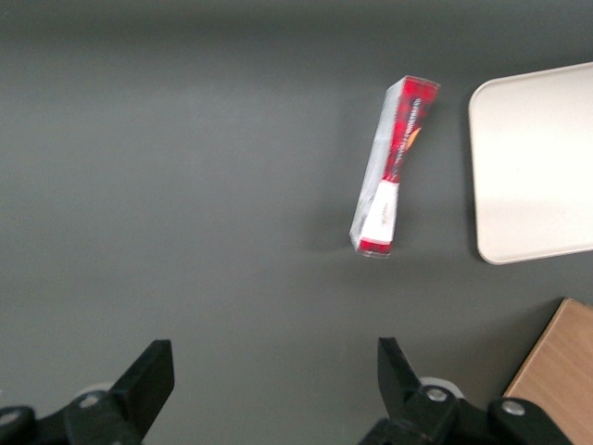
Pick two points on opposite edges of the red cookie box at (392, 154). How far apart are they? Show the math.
Physical size ≈ 21.3 cm
Opposite edges: (363, 254), (416, 77)
Size in the image = √((416 - 363)² + (254 - 77)²) = 185 px
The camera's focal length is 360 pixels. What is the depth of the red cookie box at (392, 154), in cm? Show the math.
Distance from the camera = focal length × physical size / size in the image = 360 × 21.3 / 185 = 41.4 cm
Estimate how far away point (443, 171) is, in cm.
52.0
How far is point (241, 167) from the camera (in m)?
0.524
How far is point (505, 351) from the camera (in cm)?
58.2
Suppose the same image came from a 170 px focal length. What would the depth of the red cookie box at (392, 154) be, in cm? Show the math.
Distance from the camera = focal length × physical size / size in the image = 170 × 21.3 / 185 = 19.6 cm
